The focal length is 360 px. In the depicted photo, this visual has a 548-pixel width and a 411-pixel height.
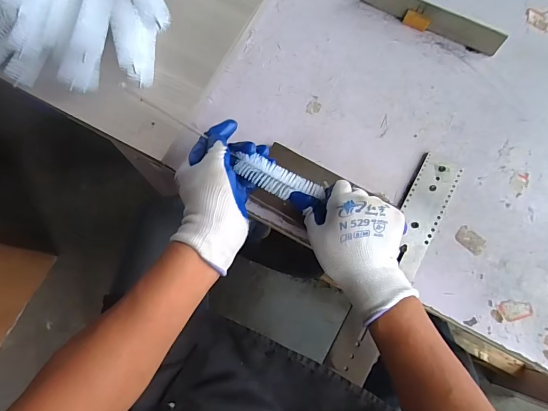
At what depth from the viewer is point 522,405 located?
105.4 cm

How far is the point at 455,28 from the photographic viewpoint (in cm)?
52.6

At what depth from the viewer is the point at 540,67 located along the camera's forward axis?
53.2 cm

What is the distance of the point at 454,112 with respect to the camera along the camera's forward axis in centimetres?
50.7

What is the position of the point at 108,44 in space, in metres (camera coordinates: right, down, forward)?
(-0.207, -0.199, 0.448)

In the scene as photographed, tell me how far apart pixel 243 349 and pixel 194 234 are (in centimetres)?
25.2

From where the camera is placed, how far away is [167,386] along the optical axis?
43.8 centimetres

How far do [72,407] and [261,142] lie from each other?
0.35 metres

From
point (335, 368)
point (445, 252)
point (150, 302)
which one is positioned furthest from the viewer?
point (445, 252)

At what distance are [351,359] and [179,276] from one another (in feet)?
0.73

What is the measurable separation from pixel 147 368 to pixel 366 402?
0.33 m

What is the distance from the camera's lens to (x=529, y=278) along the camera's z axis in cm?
45.4

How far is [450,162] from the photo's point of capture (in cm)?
48.6

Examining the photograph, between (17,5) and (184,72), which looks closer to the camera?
(17,5)

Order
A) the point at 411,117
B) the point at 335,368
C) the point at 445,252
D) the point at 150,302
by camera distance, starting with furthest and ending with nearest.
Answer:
the point at 411,117
the point at 445,252
the point at 335,368
the point at 150,302

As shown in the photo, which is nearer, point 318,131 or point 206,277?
point 206,277

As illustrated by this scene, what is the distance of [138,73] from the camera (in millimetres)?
450

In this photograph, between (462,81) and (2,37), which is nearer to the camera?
(2,37)

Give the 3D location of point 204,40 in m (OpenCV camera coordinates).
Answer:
(-0.096, -0.225, 0.502)

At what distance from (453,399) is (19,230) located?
158.7 centimetres

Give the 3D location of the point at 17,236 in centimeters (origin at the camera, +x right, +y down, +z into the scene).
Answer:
(-102.4, 12.3, 139.6)

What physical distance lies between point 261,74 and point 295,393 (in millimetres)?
460

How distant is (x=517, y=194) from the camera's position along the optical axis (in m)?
0.48
